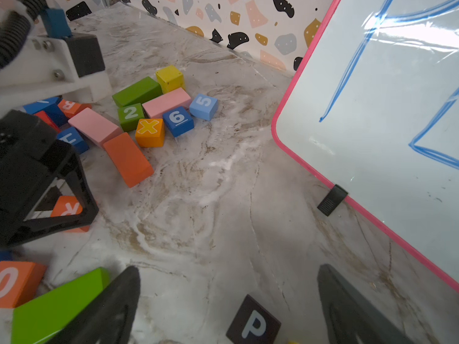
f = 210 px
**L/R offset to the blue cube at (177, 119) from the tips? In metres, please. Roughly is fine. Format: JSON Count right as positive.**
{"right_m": -0.07}

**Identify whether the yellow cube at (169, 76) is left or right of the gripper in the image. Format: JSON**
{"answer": "left"}

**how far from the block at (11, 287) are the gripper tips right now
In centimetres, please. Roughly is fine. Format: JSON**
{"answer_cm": 18}

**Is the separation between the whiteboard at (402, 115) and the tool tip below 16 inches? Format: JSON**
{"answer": true}

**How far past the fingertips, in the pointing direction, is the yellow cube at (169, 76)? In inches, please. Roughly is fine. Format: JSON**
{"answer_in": 9}

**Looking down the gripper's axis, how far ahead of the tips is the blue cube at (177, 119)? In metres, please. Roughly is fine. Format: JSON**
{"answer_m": 0.19}

